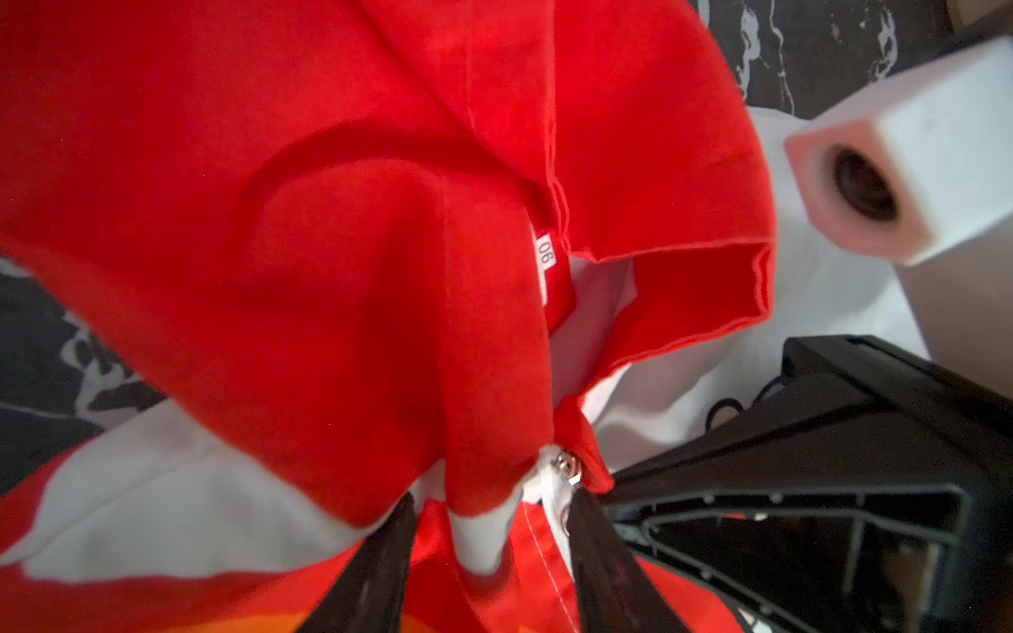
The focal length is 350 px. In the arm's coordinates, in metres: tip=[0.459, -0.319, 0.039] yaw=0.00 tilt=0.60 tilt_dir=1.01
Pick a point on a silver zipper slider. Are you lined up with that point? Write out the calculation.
Silver zipper slider: at (567, 466)
Where the gripper would land if it went straight down: (498, 510)
Gap right in the picture ~ 0.016 m
Gap up in the picture ~ 0.012 m
Picture right, in the arm's axes = (cos(yaw), sin(yaw)) = (cos(0.00), sin(0.00)) = (1.000, 0.000)
Picture up, in the arm's axes = (-sin(yaw), cos(yaw)) = (0.000, 1.000)
Move = gap right * picture right + gap up * picture up = 0.016 * (1.000, 0.000) + 0.012 * (0.000, 1.000) = (0.016, 0.012) m
New position = tip + move = (0.459, -0.319) + (0.016, 0.012) = (0.475, -0.307) m
Length of the move = sqrt(0.016**2 + 0.012**2) = 0.02000 m
Lined up (within 0.02 m)? 0.02000 >= 0.02, so no
